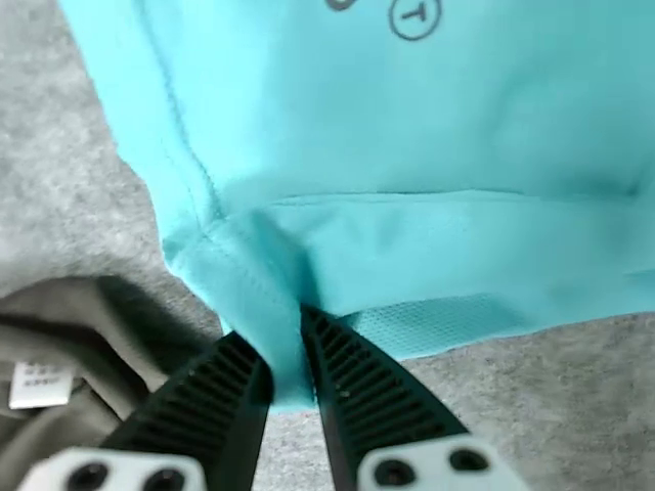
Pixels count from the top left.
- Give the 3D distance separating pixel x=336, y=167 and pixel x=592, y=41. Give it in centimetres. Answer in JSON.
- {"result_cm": 7.3}
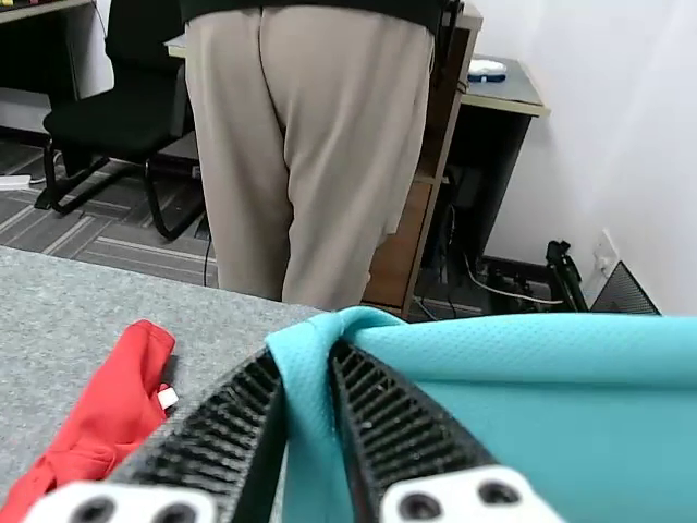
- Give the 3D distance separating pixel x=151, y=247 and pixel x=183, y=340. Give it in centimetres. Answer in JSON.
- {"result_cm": 132.6}
